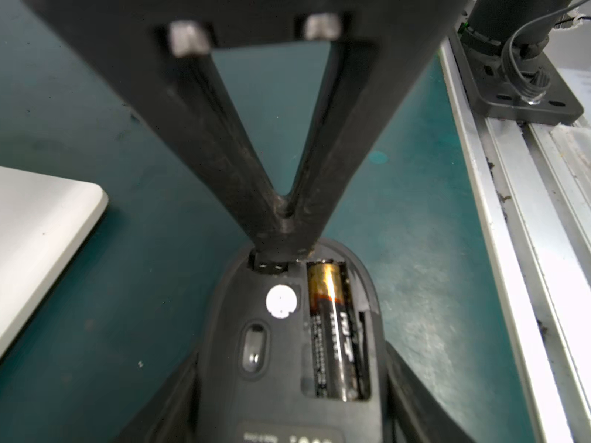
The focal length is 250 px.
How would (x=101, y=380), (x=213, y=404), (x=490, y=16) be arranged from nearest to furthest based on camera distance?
(x=213, y=404)
(x=101, y=380)
(x=490, y=16)

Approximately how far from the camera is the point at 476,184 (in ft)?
0.494

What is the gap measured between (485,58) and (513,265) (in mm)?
180

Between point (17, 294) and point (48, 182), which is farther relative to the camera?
point (48, 182)

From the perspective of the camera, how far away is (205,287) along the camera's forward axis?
0.113 meters

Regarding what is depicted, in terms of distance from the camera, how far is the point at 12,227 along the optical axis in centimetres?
11.9

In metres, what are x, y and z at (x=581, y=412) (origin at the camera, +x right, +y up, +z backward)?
(0.106, -0.067, -0.095)

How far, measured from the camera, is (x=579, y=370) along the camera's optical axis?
101 mm

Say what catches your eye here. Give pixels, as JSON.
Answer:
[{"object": "upturned mouse", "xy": [237, 307]}]

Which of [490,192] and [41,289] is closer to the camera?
[41,289]

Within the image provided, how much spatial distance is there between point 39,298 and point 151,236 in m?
0.047

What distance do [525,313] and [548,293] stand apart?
18mm

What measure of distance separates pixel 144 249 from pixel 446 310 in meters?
0.144

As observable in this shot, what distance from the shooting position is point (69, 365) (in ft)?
0.316

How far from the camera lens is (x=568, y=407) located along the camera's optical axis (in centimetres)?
9.6

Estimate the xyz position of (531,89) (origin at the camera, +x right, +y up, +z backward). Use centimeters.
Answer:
(16.7, 8.8, -17.5)

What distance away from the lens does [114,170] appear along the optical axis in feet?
0.486

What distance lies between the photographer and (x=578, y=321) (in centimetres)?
11.1
